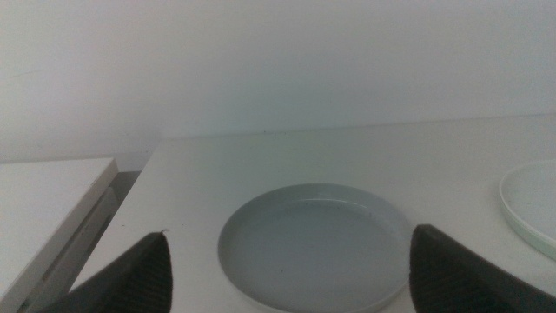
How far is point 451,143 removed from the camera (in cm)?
55.2

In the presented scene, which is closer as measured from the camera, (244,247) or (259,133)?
(244,247)

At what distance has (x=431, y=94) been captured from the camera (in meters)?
0.607

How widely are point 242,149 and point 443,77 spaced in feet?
1.052

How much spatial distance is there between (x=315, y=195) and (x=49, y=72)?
439 mm

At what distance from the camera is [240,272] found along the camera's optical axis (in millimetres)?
348

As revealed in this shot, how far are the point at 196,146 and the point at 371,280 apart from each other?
36.7cm

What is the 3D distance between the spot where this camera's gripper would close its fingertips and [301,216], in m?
0.303

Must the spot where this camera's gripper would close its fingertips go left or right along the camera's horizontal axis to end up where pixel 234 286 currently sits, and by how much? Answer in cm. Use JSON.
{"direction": "left", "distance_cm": 4.2}

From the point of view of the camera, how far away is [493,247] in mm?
361

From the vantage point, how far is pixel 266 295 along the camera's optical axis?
12.82 inches

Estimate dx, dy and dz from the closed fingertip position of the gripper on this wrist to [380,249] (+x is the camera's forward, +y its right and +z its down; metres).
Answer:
(0.248, 0.087, 0.056)

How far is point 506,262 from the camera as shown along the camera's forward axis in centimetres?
34.3

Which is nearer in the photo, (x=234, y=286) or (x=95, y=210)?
(x=234, y=286)

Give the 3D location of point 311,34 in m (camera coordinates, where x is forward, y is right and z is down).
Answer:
(0.562, 0.042, -0.177)

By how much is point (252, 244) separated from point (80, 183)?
0.275 m

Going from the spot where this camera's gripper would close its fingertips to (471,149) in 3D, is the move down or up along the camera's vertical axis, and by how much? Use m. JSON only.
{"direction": "up", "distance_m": 0.041}

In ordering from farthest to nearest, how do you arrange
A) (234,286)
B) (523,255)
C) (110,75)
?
(110,75) > (523,255) > (234,286)

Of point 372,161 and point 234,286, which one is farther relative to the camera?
point 372,161

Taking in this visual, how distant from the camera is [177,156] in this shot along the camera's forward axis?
0.580 metres

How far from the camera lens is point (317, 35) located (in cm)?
56.3

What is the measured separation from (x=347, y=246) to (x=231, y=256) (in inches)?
4.29

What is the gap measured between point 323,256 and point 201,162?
0.263 meters

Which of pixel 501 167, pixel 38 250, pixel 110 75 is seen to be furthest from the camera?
pixel 110 75

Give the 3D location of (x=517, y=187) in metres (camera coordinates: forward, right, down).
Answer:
(0.443, 0.263, 0.032)

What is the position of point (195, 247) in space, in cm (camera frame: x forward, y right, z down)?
(39.1, -8.7, 8.8)

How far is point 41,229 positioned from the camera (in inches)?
16.97
